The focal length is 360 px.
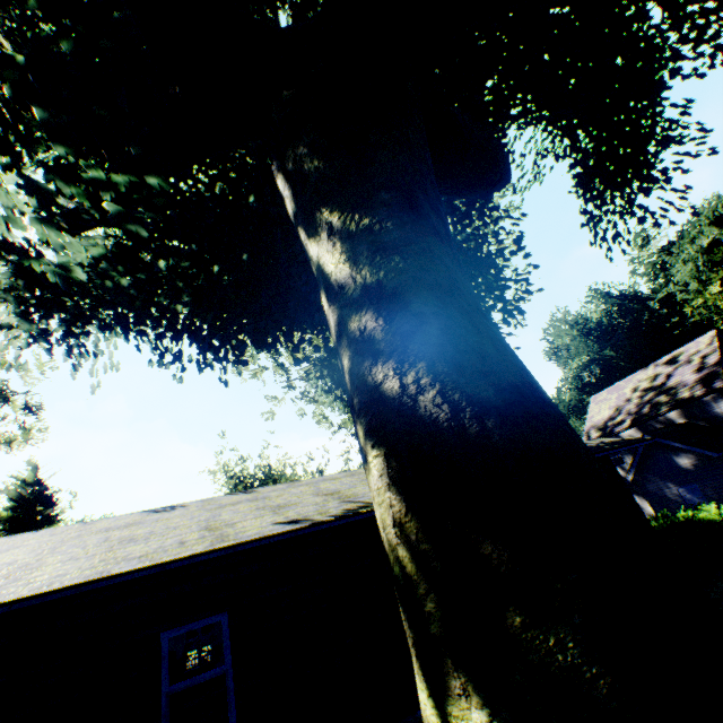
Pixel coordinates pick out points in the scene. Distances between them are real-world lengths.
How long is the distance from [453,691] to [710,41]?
44.1 feet

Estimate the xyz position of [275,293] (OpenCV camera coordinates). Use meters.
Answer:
(-2.01, -1.59, 8.41)

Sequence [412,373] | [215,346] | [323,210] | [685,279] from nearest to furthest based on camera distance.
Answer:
[412,373], [323,210], [215,346], [685,279]

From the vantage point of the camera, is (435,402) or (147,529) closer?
(435,402)

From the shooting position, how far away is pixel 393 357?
229 centimetres

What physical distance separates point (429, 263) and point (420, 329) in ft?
2.10

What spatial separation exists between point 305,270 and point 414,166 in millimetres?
6877

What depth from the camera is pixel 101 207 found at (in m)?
7.73

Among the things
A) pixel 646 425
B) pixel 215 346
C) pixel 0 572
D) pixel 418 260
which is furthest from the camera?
pixel 646 425

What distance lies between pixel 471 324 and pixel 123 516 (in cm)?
1199

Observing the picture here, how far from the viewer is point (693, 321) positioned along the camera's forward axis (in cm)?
6272

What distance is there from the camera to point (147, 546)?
256 inches

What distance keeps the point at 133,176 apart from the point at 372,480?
6.37 m

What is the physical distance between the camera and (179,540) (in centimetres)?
659

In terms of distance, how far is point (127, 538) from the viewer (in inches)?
292

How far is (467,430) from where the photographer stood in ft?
6.35

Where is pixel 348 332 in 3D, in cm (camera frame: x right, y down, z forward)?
(-10, -21, 269)

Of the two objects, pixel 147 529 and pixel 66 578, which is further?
pixel 147 529

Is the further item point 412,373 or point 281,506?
point 281,506

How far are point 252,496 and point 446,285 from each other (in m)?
10.2

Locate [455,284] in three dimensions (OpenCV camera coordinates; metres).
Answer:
(0.70, -0.58, 2.69)

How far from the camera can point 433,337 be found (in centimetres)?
227

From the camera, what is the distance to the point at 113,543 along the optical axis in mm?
7078
